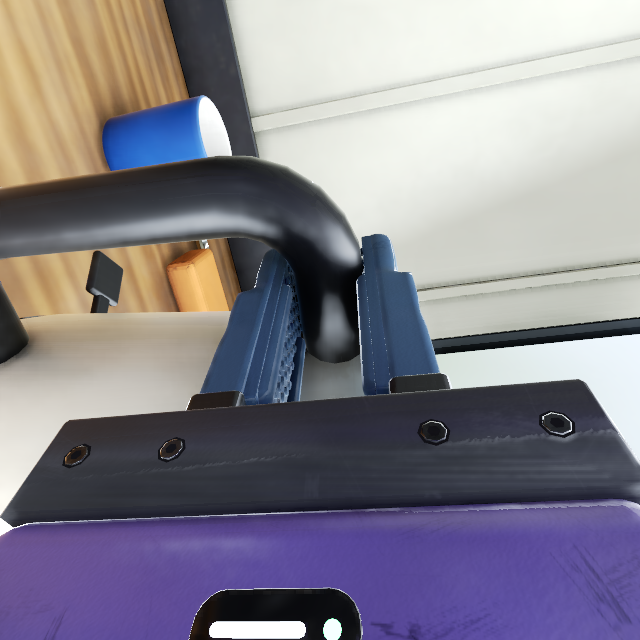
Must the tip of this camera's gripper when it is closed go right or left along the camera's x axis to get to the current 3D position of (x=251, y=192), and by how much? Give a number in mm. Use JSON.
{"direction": "left", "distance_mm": 23}

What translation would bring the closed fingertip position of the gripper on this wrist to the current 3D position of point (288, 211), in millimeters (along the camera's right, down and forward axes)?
(-13, -12, -43)

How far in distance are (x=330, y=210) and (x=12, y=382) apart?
13.7 centimetres

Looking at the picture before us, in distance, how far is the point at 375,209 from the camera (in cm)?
61.0

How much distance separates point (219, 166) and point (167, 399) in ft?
0.267

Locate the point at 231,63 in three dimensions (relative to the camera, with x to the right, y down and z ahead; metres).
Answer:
(-0.121, -0.350, 0.531)

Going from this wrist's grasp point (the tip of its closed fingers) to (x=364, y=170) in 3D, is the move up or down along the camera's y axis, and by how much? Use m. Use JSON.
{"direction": "up", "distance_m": 0.207}

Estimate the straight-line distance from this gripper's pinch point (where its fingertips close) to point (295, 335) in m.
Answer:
0.033

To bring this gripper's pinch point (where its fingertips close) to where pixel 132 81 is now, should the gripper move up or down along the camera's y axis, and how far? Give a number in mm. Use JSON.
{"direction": "up", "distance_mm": 235}

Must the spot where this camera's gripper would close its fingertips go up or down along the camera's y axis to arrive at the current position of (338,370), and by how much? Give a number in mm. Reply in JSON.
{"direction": "down", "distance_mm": 36}

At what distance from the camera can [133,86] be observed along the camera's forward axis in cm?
41.5

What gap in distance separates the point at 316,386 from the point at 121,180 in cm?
8.8

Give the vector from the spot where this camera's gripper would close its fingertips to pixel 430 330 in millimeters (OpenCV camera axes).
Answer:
(191, 37, 535)

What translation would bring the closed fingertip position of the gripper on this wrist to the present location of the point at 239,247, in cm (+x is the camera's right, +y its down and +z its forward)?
(-13.6, -10.0, 48.6)

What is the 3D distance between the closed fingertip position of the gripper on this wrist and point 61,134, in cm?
28.8

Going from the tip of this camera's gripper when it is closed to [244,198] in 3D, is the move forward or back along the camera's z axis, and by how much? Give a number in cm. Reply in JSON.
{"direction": "back", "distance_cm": 4.5}

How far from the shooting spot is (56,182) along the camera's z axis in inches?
4.58

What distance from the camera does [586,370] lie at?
0.591m

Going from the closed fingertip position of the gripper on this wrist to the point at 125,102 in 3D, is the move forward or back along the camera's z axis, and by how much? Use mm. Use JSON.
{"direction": "forward", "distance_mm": 245}

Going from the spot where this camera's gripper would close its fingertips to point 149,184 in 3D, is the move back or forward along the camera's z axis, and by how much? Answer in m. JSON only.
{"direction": "back", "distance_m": 0.043}
